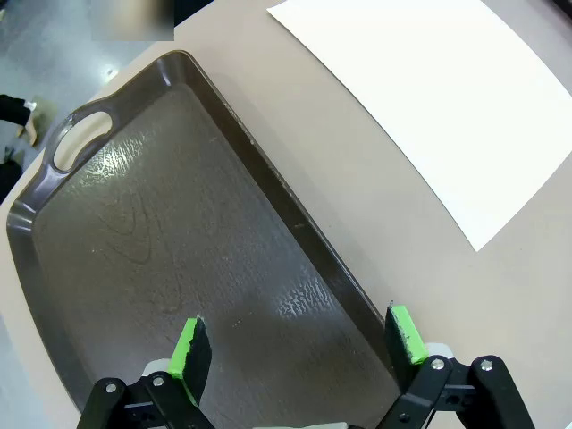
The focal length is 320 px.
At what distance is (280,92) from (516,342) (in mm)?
300

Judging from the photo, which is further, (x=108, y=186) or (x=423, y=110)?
(x=108, y=186)

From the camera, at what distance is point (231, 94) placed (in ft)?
0.91

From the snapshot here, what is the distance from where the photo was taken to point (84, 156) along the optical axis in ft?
0.95

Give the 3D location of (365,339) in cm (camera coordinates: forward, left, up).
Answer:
(22.5, -6.1, -9.0)

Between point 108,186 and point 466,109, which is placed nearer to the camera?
point 466,109

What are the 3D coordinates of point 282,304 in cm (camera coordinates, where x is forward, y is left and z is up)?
(24.0, 0.1, -6.5)

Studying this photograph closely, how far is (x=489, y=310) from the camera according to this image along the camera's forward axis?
8.56 inches

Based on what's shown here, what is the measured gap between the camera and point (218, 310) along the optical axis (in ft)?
0.81

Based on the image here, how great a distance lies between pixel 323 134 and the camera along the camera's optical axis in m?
0.26

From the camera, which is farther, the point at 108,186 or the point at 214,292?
the point at 108,186

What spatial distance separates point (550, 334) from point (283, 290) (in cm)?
24.6

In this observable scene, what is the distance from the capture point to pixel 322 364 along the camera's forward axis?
0.23 meters

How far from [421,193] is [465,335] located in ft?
0.40

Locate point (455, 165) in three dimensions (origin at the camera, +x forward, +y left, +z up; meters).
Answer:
(0.238, -0.141, 0.043)

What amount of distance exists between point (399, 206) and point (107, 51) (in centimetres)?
173.1

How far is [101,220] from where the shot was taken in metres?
0.28

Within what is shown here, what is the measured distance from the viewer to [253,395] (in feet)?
0.76

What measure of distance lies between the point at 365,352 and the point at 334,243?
88mm

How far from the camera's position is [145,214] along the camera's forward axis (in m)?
0.27

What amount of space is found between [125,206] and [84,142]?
97 millimetres
